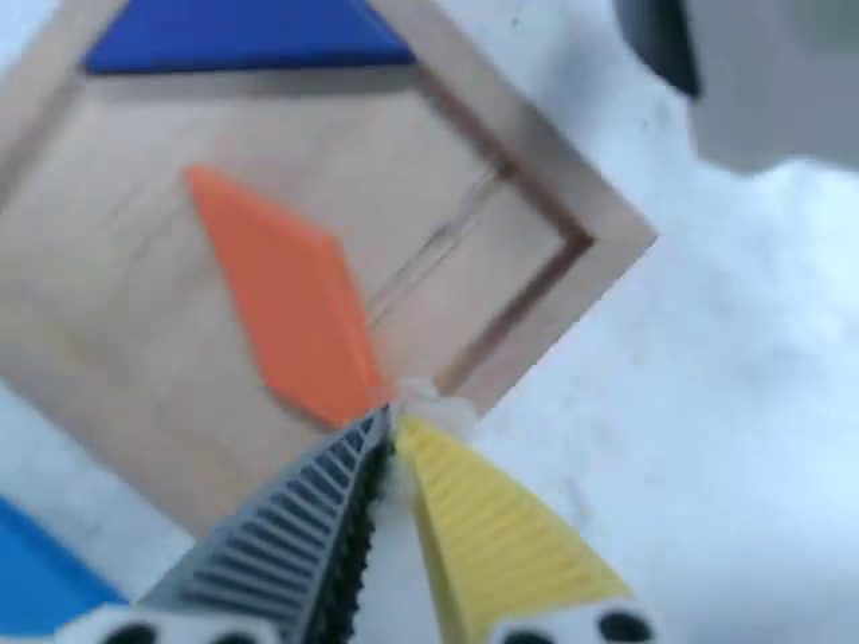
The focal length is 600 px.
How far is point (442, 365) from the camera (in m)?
0.14
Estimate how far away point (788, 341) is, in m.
0.14
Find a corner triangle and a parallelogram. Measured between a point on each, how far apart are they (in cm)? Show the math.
Corner triangle: pixel (242, 35), depth ≈ 12.4 cm
Parallelogram: pixel (281, 303), depth ≈ 12.8 cm
Gap across the image ≈ 5.5 cm
Depth gap = 12.8 - 12.4 = 0.4 cm
Total distance = sqrt(gap across the image^2 + depth gap^2) = sqrt(5.5^2 + 0.4^2) = 5.5 cm
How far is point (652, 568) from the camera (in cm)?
15.0
